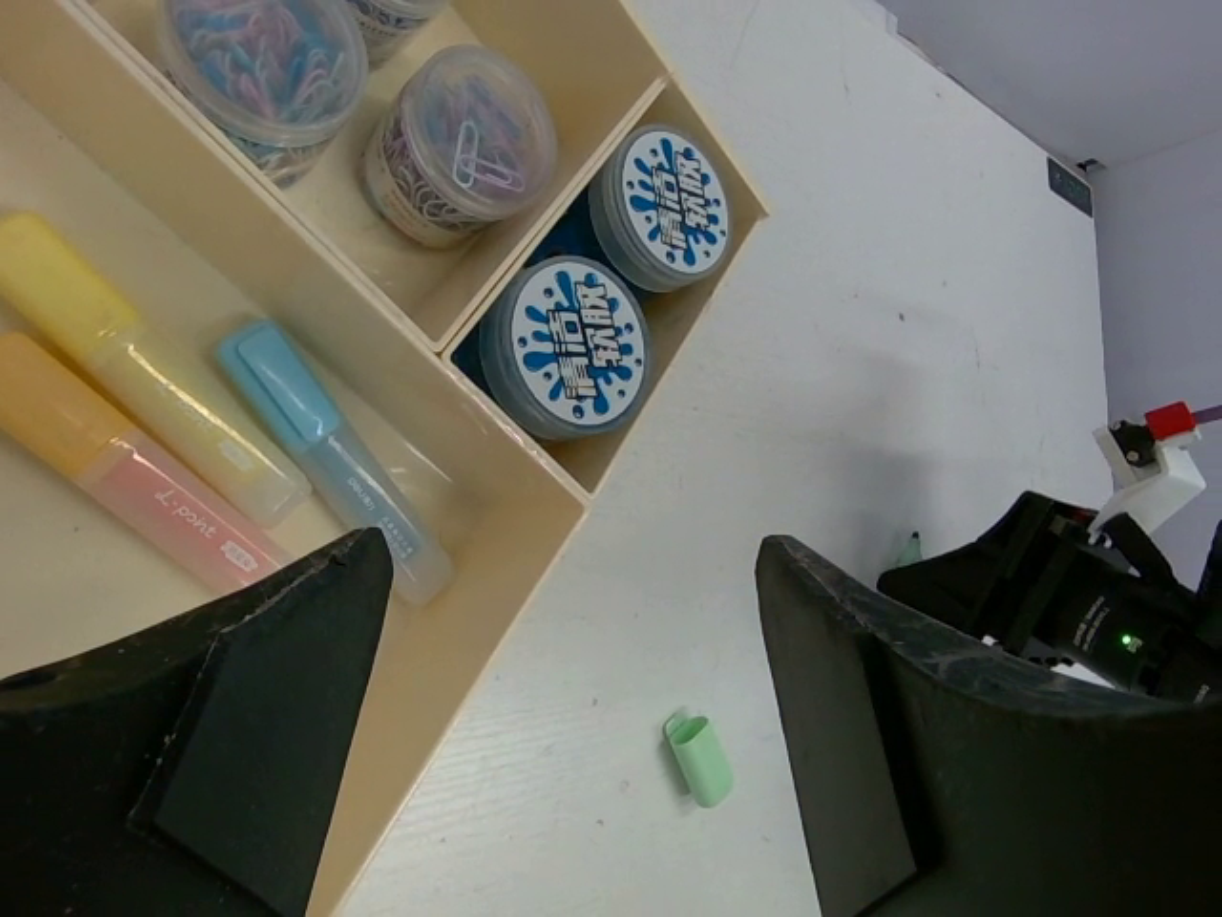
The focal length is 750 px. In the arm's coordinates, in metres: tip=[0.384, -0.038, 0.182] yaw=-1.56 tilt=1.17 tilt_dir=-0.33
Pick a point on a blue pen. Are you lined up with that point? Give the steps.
Blue pen: pixel (260, 358)
Spot straight below the gripper: (314, 566)
Offset right in the image ≈ -0.028 m
Offset up in the image ≈ 0.068 m
Image right, in the arm's axes = (cos(yaw), sin(yaw)) = (cos(-1.56), sin(-1.56)) = (0.011, -1.000)
Image up, in the arm's axes = (-sin(yaw), cos(yaw)) = (1.000, 0.011)
Move = offset right × image right + offset up × image up = -0.028 × (0.011, -1.000) + 0.068 × (1.000, 0.011) = (0.068, 0.029) m
New position = tip + move = (0.384, -0.038) + (0.068, 0.029) = (0.452, -0.009) m
Length of the move = √(0.068² + 0.029²) = 0.074 m
Lined up (within 0.02 m)? 0.074 ≥ 0.02, so no
